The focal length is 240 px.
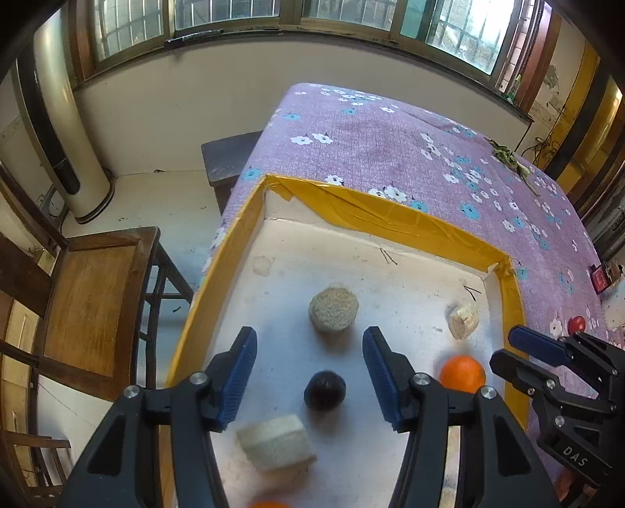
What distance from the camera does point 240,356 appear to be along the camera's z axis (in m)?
0.091

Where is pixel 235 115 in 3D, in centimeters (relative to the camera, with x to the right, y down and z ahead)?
(-37.5, -78.9, 100.5)

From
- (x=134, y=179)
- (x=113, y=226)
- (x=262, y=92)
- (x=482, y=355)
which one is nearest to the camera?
(x=482, y=355)

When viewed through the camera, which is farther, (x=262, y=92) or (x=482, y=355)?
(x=262, y=92)

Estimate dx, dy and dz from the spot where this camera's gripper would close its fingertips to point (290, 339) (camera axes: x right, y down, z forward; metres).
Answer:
(-0.011, 0.009, 0.015)

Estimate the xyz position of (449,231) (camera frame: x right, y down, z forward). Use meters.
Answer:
(0.114, -0.030, 0.169)

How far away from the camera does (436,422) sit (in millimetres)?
54

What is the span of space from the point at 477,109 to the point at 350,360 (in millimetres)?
1376

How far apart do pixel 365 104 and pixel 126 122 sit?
1.443m

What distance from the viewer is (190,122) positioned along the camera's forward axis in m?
1.018

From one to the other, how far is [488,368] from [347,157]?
0.893ft

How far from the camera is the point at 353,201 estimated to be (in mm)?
167

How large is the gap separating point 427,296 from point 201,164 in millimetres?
1510

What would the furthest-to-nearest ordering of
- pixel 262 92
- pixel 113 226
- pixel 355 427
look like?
pixel 113 226 → pixel 262 92 → pixel 355 427

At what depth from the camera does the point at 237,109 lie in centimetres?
97.6

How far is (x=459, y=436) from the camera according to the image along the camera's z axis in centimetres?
11.9

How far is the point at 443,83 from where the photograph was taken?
73.9cm

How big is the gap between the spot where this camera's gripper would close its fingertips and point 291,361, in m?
0.025

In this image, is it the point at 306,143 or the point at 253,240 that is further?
the point at 306,143

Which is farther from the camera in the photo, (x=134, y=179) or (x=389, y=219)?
(x=134, y=179)

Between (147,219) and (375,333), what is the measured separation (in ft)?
4.709

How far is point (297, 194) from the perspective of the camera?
167 mm

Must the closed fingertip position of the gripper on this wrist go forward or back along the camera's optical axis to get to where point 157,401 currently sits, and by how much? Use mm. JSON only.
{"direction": "back", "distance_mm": 67}

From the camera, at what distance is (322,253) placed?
18.0 cm

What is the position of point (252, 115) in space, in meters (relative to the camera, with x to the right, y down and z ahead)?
(-0.281, -0.778, 1.009)

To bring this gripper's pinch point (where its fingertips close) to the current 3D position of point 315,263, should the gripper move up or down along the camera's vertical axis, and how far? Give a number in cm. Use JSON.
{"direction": "up", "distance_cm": 3.9}

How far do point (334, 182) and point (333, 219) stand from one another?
0.252 feet
